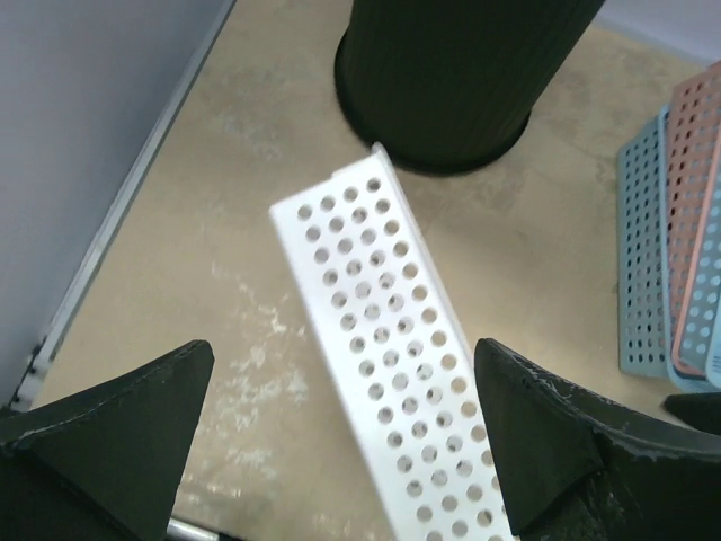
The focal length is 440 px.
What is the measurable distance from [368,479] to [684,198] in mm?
408

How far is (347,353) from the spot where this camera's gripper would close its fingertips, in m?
0.115

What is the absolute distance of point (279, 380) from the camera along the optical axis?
1.446 feet

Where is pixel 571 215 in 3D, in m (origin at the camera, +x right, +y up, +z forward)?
(0.240, 0.068, 0.510)

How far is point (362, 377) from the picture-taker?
0.852ft

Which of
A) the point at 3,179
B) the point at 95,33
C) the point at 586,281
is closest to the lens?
the point at 3,179

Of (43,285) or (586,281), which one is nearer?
(43,285)

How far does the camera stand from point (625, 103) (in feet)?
1.795

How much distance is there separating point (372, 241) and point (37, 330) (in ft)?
1.252

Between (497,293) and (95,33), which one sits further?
(497,293)

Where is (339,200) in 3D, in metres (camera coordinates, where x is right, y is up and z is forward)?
(-0.016, 0.046, 0.271)

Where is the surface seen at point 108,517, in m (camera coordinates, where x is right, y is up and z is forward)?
(-0.052, -0.049, 0.087)

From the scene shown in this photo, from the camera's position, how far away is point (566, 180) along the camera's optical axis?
51.8cm

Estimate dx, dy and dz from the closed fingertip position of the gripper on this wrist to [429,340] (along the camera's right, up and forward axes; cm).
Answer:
(4.6, -1.5, 11.4)

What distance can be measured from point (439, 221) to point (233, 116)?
0.259m

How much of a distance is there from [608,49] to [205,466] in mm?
683

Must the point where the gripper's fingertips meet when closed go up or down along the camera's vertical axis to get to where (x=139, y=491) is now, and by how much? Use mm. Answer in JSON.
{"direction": "down", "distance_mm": 25}

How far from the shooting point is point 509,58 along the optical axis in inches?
13.11

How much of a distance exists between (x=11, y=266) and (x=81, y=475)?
1.318 feet

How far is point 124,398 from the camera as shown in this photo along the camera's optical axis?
9.3 centimetres

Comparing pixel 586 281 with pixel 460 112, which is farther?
pixel 586 281

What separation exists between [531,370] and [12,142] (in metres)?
0.412

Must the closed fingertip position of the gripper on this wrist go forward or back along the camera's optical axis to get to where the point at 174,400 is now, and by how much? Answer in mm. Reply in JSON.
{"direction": "back", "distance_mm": 32}

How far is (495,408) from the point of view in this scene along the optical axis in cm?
12.5

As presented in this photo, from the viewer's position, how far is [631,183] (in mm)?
494

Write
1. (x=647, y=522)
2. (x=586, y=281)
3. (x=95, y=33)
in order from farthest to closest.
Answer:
(x=586, y=281), (x=95, y=33), (x=647, y=522)

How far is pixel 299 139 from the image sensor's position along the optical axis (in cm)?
49.2
